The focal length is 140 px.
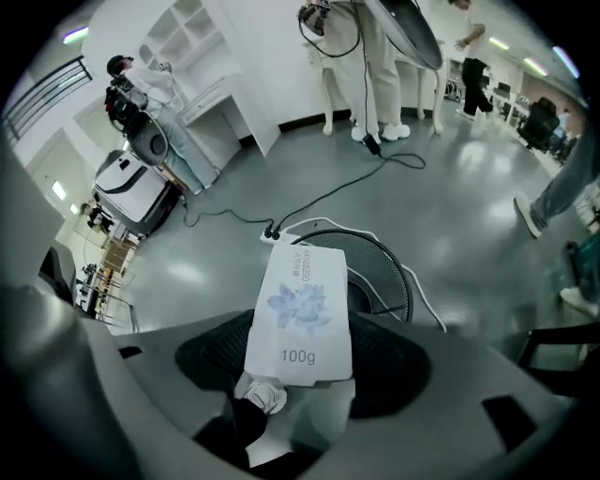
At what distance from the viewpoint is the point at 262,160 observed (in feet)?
3.642

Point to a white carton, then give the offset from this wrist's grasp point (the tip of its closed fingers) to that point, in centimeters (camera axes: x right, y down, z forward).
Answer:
[301, 314], offset (0.9, -0.7, -2.0)

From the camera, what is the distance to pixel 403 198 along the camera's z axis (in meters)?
0.521

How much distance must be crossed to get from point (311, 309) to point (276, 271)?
0.039 metres

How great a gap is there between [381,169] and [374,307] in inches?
26.93

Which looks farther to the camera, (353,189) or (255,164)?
(255,164)

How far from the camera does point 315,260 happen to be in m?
0.113

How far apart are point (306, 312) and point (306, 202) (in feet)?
2.092

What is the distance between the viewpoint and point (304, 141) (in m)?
1.077

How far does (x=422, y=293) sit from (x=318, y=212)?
0.501 m

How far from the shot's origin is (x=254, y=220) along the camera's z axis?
0.727m

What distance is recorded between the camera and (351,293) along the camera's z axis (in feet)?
1.329

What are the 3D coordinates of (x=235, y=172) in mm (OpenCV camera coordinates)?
(-578, -657, 1169)

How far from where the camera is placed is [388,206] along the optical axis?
0.525 m

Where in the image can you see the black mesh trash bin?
(380, 266)

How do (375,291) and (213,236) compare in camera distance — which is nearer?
(375,291)

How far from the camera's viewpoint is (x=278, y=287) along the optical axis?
10.0 centimetres

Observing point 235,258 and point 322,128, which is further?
point 322,128

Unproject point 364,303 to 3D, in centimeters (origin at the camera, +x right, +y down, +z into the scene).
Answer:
(19.4, 17.8, 37.7)
